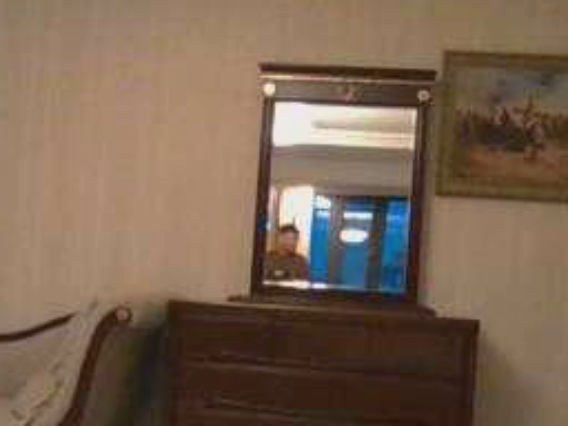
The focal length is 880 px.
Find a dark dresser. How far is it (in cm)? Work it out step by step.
Position in the image: (376, 382)
Edge pixels: (169, 376), (472, 388)
Size in pixels = √((472 - 169)² + (388 - 376)²) = 303 px
Actual size ≈ 109.2 cm
Depth = focal length × actual size / size in pixels = 880 × 109.2 / 303 = 317.1 cm
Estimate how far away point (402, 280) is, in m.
3.552
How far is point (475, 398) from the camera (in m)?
3.538
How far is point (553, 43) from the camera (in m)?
3.539
